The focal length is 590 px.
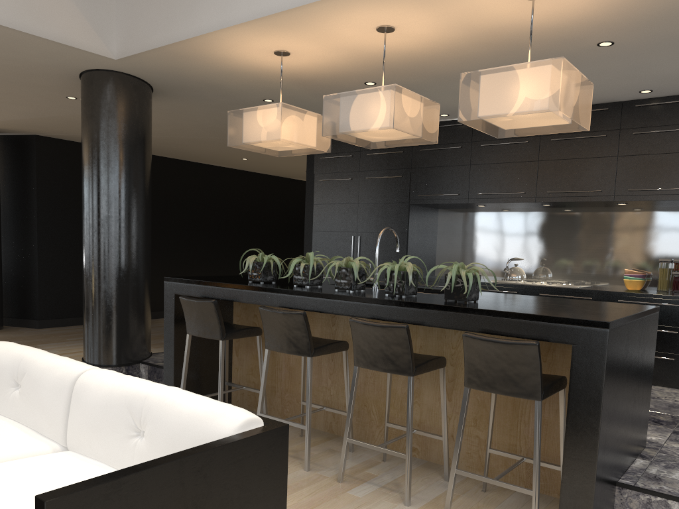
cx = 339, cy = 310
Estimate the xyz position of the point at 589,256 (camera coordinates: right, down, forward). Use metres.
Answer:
(2.61, -0.56, 6.12)

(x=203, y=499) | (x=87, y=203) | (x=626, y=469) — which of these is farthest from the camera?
(x=87, y=203)

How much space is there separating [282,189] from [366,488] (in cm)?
960

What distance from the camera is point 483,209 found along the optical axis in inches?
268

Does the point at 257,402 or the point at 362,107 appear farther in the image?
the point at 257,402

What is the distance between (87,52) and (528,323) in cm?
386

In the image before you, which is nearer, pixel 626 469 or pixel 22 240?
pixel 626 469

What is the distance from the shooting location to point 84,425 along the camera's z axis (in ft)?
7.53

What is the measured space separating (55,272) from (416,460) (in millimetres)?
6865

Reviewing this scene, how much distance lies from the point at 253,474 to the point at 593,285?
524cm

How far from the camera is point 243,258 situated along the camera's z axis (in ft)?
37.6

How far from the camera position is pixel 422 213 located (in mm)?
6848

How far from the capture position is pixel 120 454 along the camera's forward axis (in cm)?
216

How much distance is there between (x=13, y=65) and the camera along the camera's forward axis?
4.86 meters

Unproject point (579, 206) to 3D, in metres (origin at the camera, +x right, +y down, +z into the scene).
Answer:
(2.46, -1.07, 6.02)

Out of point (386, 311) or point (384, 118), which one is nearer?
point (386, 311)

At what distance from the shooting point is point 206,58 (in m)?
4.48

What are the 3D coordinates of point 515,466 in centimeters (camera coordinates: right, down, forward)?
(90, 80, 300)

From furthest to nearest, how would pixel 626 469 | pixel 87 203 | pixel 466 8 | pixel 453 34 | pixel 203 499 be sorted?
pixel 87 203
pixel 453 34
pixel 466 8
pixel 626 469
pixel 203 499

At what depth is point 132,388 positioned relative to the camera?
2.19 m

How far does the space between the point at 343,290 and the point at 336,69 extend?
2.03 m

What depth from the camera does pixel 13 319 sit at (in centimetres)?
852

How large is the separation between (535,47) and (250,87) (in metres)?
2.50
